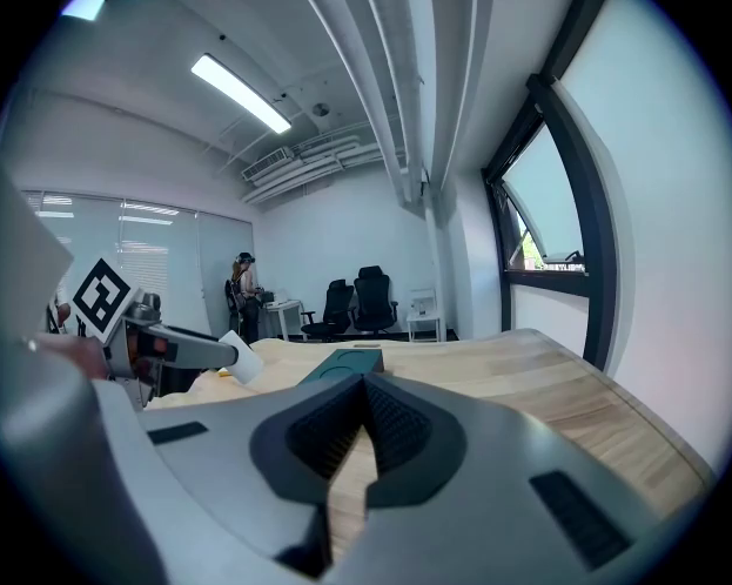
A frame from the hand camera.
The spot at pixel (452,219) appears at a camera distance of 1.62 m.
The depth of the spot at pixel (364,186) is 2.57 m.
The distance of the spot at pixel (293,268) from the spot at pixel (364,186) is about 1.86 m.
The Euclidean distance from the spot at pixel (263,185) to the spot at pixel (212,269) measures 1.63 m.
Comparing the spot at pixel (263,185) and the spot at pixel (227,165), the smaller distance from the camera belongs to the spot at pixel (227,165).
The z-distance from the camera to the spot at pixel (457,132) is 0.87 m.
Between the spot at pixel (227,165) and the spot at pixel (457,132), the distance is 3.07 m.
